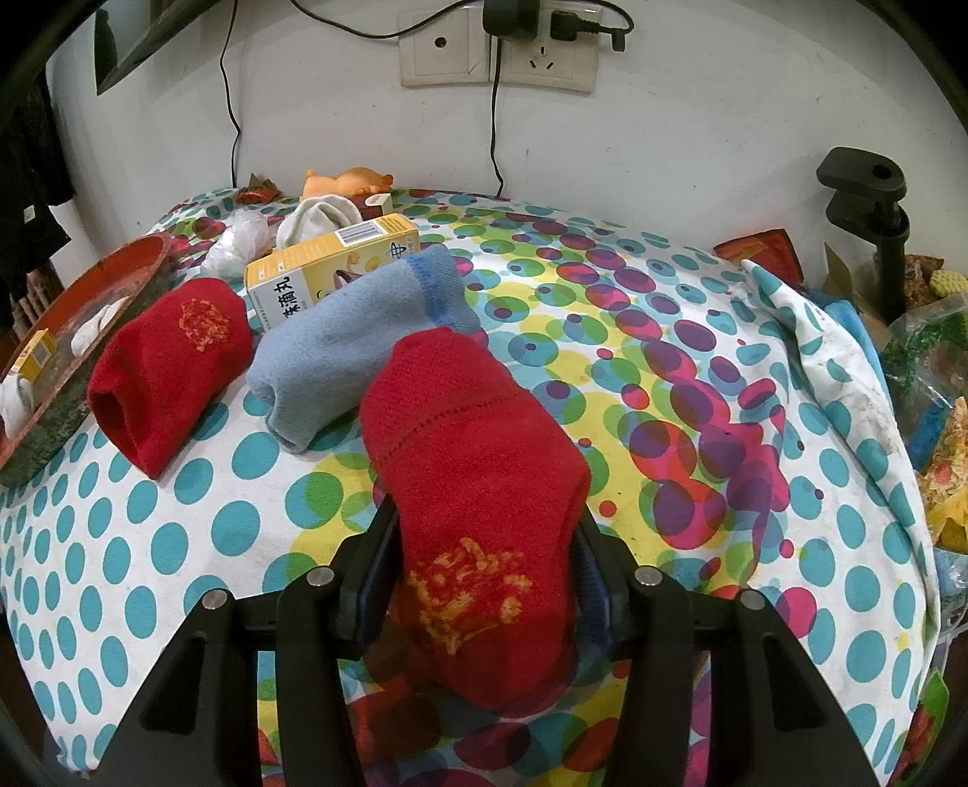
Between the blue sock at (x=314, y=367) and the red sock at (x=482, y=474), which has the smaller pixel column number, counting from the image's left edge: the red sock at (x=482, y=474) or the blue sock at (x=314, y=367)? The blue sock.
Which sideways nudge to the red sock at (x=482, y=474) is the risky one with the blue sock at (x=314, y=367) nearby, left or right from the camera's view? Left.
